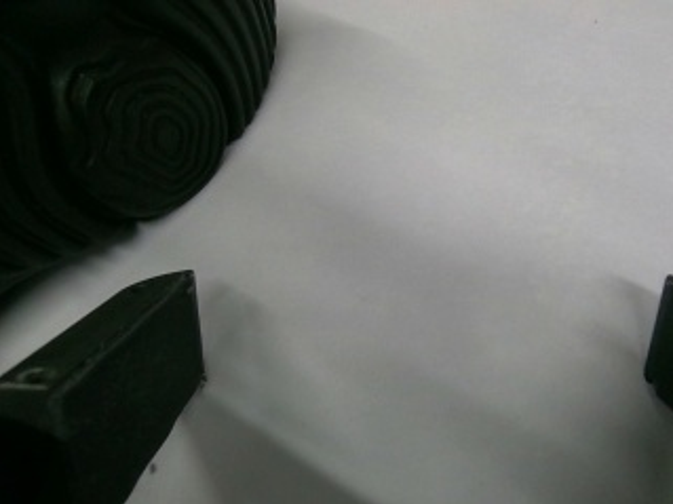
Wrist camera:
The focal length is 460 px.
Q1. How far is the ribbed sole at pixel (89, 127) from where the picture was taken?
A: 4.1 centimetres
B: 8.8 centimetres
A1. B

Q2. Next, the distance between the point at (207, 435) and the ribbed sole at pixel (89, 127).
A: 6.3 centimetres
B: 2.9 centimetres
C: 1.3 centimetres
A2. A

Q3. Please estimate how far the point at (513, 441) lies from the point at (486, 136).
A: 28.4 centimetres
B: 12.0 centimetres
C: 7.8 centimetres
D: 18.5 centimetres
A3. C

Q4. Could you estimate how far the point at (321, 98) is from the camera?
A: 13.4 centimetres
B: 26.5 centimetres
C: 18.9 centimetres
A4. A

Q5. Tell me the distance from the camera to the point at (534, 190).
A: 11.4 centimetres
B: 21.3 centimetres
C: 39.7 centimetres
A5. A

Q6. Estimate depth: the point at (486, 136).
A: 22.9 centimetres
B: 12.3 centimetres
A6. B

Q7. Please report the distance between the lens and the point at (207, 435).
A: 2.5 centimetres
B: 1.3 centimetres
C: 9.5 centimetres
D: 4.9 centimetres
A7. C

